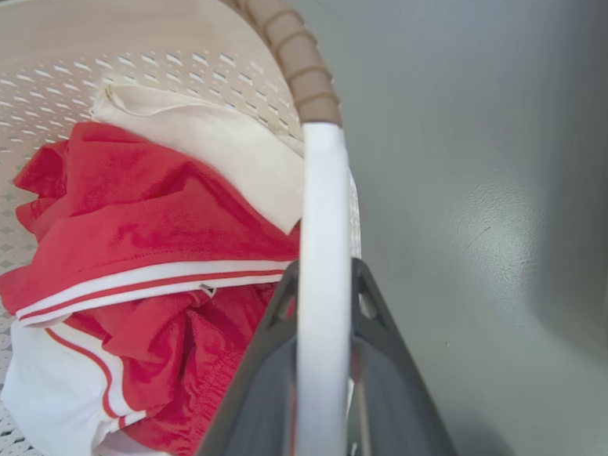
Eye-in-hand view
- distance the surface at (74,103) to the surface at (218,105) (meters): 0.080
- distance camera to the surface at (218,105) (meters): 0.207
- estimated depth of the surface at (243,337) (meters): 0.200
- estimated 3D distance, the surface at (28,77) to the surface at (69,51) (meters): 0.031
